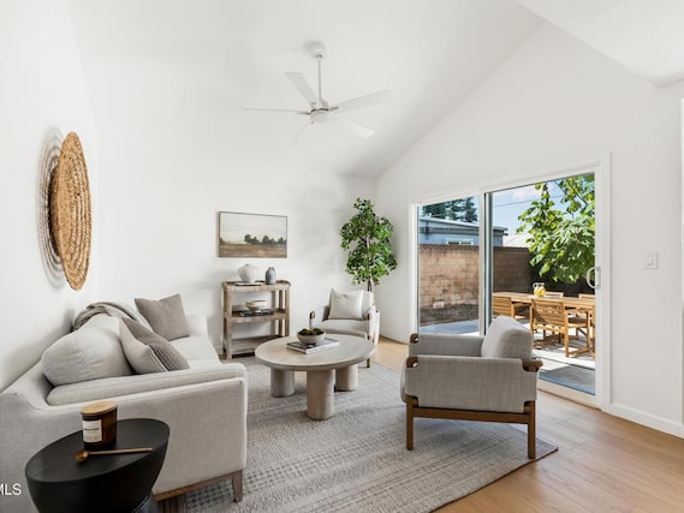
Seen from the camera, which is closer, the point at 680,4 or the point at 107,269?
the point at 680,4

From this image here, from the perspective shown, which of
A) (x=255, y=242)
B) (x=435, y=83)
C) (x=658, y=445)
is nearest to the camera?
(x=658, y=445)

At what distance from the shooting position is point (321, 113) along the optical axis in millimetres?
3033

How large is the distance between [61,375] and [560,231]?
3.70 metres

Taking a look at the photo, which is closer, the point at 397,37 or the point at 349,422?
the point at 349,422

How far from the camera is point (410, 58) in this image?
11.5ft

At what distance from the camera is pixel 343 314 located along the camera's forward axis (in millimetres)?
4475

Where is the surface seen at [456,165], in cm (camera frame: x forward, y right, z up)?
(422, 132, 105)

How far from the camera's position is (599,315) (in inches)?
113

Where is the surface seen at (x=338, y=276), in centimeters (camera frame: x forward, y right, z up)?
(550, -4, -30)

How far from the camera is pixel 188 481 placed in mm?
1710

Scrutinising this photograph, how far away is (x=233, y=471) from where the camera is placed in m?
1.82

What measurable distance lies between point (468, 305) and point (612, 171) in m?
2.09

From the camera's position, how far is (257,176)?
16.2 ft

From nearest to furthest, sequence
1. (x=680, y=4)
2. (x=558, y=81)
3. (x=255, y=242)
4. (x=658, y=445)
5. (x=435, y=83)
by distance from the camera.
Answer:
(x=680, y=4)
(x=658, y=445)
(x=558, y=81)
(x=435, y=83)
(x=255, y=242)

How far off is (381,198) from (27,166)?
4367mm

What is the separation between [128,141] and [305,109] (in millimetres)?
1978

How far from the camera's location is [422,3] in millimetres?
2968

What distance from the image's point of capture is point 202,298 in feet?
15.2

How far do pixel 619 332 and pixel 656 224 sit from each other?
843mm

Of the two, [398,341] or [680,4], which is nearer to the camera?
[680,4]

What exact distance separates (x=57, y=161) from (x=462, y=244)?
3.91 meters

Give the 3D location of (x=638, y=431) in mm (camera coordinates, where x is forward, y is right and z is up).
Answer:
(2498, 2067, -1220)
